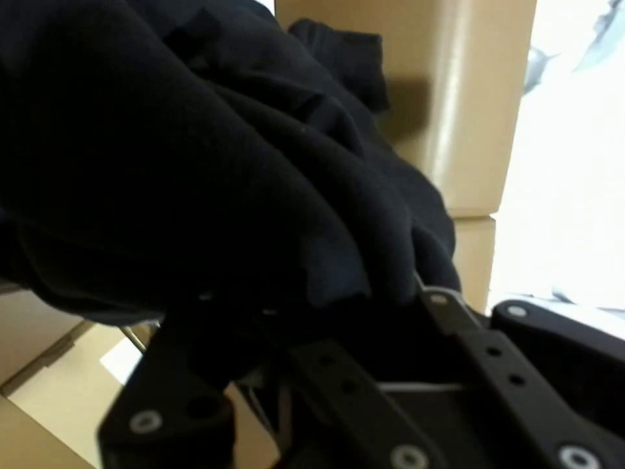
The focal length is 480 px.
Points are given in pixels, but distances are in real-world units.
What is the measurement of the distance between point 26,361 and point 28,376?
0.077 ft

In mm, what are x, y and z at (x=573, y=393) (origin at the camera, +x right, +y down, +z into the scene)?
(58, 36, 109)

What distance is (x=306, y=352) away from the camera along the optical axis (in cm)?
10.2

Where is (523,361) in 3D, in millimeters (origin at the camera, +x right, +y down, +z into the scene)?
(42, 25, 96)

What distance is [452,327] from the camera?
0.377 feet

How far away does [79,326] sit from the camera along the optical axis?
69.1cm

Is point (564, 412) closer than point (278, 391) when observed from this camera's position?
Yes

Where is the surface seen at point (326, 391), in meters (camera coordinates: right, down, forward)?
(0.003, 0.029, 0.088)

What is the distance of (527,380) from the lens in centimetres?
9.1

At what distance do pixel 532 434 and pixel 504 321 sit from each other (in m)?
0.05

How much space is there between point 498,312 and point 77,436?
2.577 ft

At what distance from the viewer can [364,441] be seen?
7.5 cm

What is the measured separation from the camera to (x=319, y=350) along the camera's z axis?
0.10 meters

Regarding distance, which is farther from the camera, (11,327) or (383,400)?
(11,327)

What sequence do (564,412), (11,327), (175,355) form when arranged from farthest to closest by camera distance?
(11,327) → (175,355) → (564,412)

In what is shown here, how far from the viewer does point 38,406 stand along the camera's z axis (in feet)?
2.23

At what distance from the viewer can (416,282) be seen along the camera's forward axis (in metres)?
0.13

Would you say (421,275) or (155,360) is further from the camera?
(421,275)

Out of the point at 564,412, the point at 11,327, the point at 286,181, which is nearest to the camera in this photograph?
the point at 564,412

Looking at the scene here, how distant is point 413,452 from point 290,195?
0.07 m

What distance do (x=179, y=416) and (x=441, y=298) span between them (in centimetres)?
7.6

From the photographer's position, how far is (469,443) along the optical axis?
8.3 centimetres
